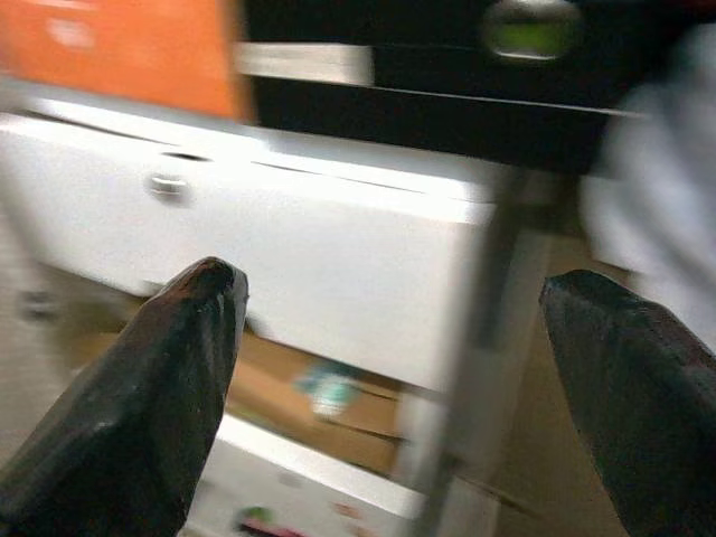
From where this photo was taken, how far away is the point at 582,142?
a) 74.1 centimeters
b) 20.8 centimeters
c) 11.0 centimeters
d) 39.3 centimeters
b)
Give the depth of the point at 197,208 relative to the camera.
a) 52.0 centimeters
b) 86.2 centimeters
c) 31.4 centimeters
c)
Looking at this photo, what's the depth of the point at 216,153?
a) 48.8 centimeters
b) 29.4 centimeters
b)
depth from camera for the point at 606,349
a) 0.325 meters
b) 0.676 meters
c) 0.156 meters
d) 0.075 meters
d)
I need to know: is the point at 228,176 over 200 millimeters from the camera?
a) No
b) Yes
b)
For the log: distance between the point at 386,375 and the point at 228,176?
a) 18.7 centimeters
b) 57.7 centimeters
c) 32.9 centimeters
a)
